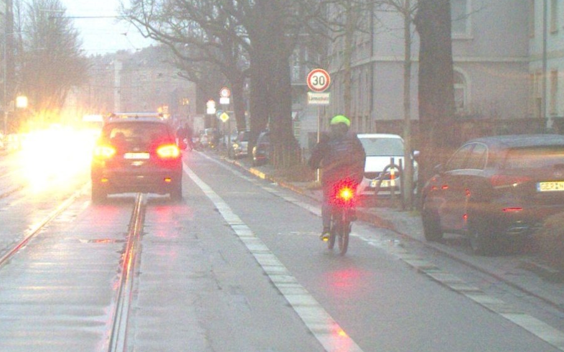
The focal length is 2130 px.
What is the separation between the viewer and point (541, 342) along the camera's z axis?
16.2 metres

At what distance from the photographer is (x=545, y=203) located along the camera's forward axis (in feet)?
84.0

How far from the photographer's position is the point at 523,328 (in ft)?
56.2

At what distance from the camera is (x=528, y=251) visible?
1052 inches

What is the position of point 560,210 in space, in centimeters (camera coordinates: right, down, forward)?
(330, 40, 2551)

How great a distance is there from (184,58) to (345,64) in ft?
13.8

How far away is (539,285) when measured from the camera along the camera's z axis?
2159 cm

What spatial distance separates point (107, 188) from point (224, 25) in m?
14.6

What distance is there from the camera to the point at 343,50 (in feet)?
184

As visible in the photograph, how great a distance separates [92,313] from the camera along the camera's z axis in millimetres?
17401

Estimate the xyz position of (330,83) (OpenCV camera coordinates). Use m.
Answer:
(1.27, -2.41, 56.02)

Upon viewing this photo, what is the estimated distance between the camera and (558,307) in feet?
64.2

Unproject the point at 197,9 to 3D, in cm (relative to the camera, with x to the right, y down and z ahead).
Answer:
(-222, -436, 5591)

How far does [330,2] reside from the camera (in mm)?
55874

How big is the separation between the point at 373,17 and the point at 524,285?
3111cm

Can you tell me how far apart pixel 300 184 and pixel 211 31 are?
4.63 m
